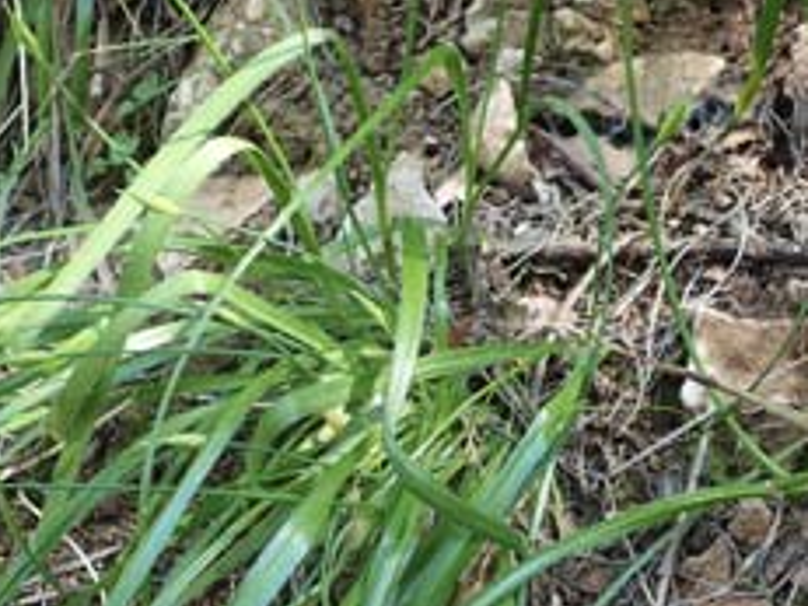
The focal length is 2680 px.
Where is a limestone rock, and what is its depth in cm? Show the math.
Position in the image: (655, 82)
Edges: (582, 99), (722, 68)
Span in the image = √((722 − 582)² + (99 − 68)²) = 143 px
Physical span ≈ 5.0 cm
Depth = focal length × physical span / span in the image = 2680 × 5.0 / 143 = 93.7 cm
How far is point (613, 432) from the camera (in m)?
0.833
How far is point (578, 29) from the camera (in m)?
0.956
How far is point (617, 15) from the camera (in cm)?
95.6
